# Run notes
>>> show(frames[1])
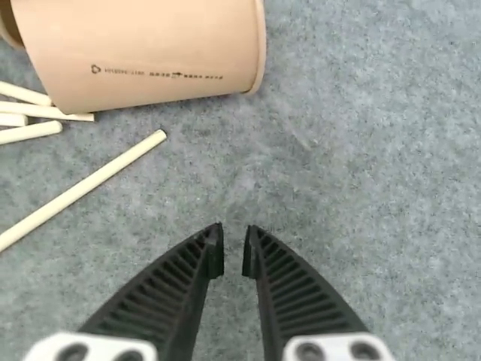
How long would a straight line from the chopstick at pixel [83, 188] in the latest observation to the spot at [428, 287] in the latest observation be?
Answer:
18.5 cm
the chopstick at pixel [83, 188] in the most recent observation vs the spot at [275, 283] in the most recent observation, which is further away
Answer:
The chopstick at pixel [83, 188] in the most recent observation
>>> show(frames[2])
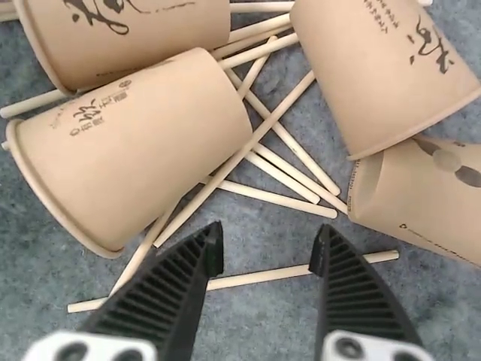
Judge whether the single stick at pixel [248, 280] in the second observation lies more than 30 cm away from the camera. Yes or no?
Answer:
No
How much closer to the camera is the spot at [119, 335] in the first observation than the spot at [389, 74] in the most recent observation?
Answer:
7.7 cm
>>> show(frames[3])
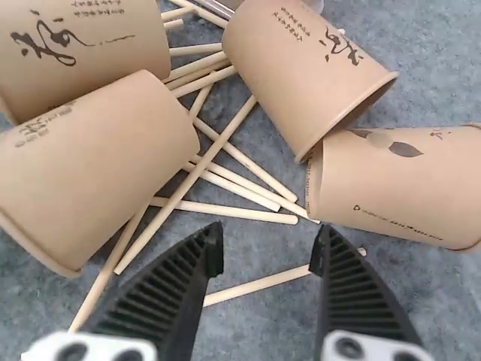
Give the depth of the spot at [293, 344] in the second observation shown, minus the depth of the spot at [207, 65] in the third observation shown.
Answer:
-3.8 cm
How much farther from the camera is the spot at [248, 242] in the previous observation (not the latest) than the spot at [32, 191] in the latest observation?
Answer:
7.1 cm
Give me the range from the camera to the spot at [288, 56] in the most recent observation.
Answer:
18.2 cm
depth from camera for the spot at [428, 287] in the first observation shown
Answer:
18.8 cm
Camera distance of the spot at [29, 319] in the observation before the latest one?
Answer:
18.4 cm
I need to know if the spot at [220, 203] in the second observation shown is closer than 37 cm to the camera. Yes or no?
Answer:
Yes
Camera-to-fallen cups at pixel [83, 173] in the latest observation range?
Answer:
14.1 cm
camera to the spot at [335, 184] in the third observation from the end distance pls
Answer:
19.1 cm
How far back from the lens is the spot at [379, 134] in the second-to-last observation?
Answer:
16.1 cm
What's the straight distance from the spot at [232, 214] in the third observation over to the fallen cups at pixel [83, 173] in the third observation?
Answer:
9.1 cm
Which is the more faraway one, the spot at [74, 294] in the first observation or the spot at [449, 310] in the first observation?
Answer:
The spot at [449, 310] in the first observation
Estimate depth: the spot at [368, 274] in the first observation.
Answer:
18.0 cm
